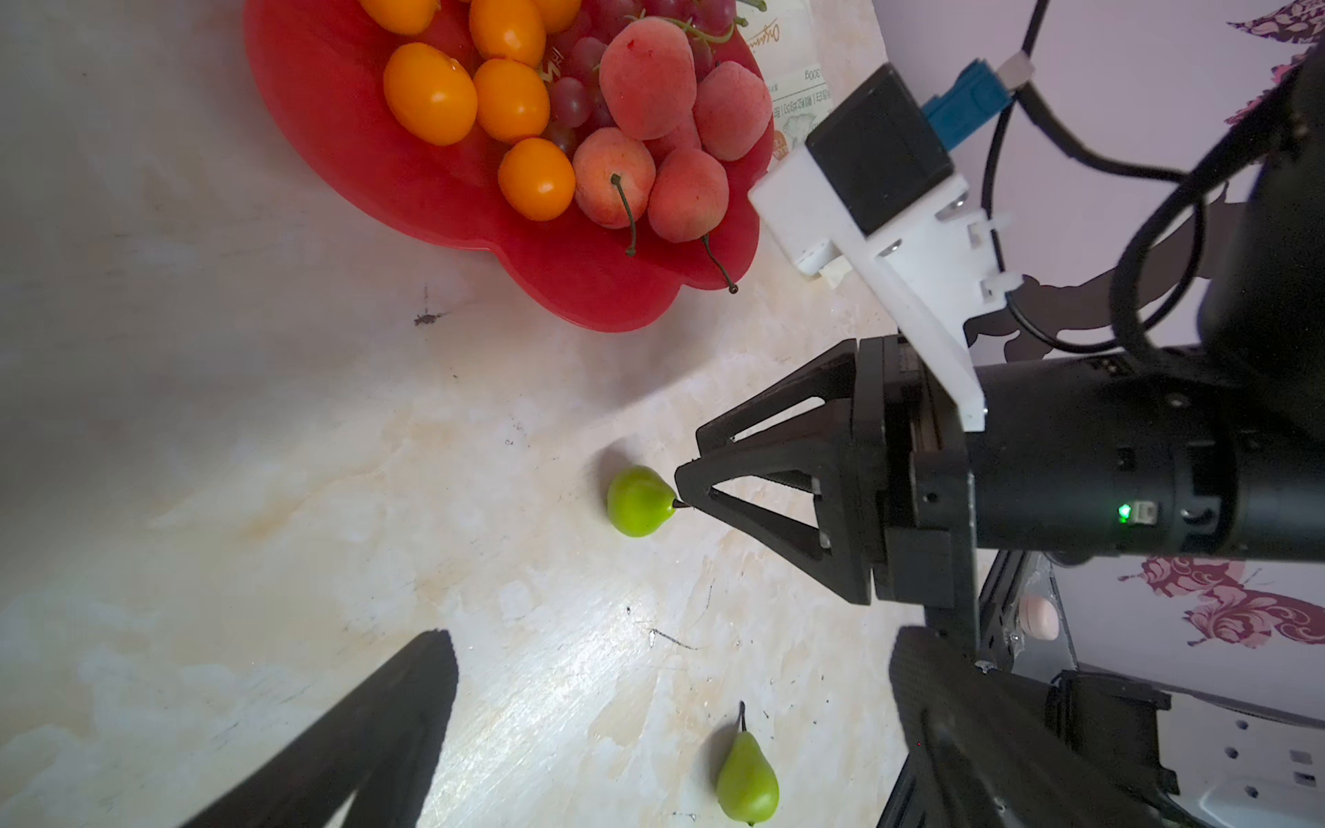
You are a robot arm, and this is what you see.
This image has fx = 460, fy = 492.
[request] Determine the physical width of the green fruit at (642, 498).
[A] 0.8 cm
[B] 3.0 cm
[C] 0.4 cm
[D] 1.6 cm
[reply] B
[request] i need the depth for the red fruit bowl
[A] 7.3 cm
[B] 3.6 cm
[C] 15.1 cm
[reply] C
